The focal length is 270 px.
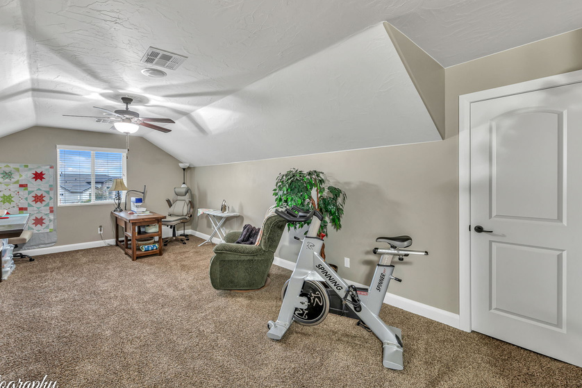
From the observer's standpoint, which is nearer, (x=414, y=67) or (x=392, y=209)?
(x=414, y=67)

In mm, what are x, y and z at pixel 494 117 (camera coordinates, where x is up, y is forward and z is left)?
(645, 2320, -1676)

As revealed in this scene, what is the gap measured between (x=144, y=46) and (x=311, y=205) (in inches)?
88.1

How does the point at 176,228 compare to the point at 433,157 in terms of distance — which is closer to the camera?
the point at 433,157

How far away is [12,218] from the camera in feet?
9.95

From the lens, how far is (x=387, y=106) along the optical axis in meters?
2.49

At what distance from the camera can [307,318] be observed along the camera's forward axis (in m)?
2.39

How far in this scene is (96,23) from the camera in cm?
160

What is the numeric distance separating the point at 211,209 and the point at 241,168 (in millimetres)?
1392

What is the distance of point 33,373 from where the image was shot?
1.78 m

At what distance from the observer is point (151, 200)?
591cm

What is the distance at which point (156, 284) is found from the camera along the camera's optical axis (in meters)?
3.39

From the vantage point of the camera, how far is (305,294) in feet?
7.65

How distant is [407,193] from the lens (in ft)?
9.33

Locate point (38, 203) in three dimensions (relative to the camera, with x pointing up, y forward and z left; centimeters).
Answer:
(-17, 454, 460)

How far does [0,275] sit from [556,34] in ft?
20.5

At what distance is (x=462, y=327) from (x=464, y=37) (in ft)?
7.91

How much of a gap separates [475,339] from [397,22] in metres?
2.59

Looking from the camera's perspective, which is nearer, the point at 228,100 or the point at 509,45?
the point at 509,45

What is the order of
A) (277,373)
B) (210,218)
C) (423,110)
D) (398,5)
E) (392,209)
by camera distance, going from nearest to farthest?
(398,5) < (277,373) < (423,110) < (392,209) < (210,218)

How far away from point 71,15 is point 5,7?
30 cm

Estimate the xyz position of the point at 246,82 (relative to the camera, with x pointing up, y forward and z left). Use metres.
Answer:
(1.19, 2.73, 0.48)

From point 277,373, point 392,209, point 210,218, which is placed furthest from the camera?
point 210,218
